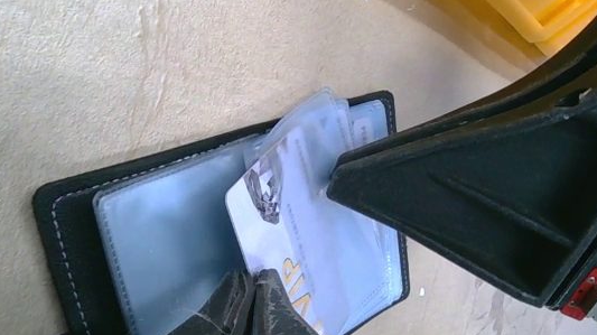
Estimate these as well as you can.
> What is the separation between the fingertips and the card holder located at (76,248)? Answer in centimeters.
That's about 5.2 cm.
